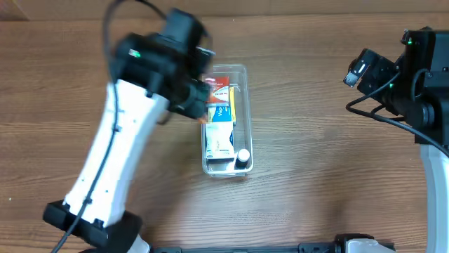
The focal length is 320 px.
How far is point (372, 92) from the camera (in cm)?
54.6
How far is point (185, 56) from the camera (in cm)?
48.3
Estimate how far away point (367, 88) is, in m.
0.544
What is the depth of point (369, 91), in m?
0.546
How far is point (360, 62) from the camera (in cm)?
55.1
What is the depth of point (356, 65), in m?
0.553
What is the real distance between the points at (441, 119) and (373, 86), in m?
0.185
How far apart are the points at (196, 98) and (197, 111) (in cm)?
2.5
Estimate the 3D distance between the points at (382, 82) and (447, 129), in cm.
17.8
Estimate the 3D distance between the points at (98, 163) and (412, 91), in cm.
42.7
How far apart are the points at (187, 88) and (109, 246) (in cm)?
25.6
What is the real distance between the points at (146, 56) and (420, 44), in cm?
35.7
